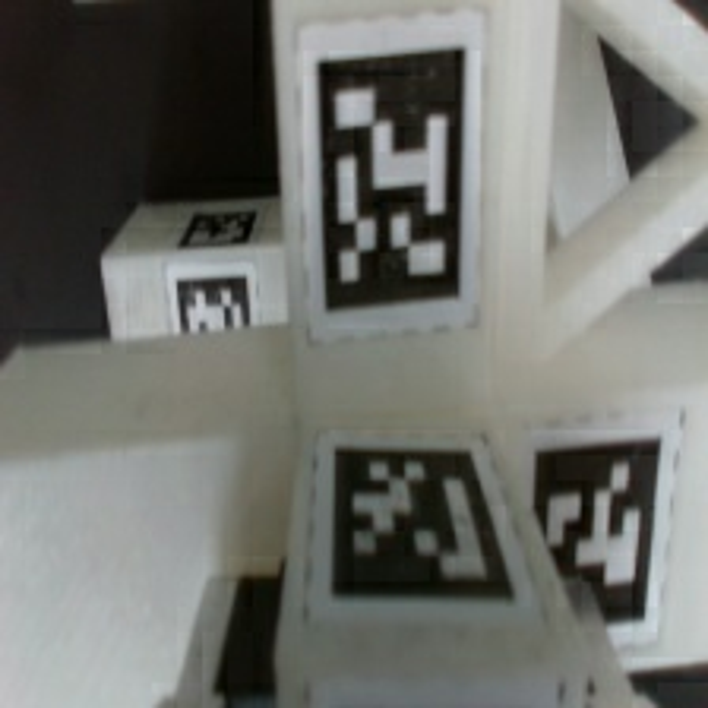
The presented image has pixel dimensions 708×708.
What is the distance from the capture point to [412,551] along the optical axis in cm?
6.2

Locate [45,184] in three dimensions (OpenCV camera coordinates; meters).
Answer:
(-0.103, -0.030, 0.165)

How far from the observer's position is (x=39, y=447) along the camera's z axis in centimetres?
7.7

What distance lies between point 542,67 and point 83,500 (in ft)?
0.252

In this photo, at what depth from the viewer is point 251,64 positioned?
161 millimetres

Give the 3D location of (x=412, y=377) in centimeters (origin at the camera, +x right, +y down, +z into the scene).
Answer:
(0.8, 0.2, 7.5)

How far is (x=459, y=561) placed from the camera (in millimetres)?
61

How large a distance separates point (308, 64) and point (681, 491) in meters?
0.068

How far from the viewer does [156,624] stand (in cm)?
8.0

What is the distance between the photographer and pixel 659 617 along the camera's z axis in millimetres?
83

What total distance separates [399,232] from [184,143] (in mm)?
117

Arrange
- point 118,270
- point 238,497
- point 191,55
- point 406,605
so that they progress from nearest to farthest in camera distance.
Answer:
point 406,605
point 238,497
point 118,270
point 191,55

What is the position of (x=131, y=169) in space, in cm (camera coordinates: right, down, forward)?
(-7.5, -3.3, 16.6)

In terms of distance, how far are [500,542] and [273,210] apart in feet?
0.373

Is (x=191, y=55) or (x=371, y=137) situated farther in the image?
(x=191, y=55)

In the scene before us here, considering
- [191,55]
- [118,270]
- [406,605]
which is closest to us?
[406,605]

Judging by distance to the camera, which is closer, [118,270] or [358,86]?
[358,86]

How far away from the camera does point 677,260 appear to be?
6.92 inches

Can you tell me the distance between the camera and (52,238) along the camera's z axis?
0.554ft

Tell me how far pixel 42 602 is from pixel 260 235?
81 millimetres

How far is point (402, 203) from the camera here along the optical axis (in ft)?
0.229

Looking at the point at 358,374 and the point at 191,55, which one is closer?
the point at 358,374
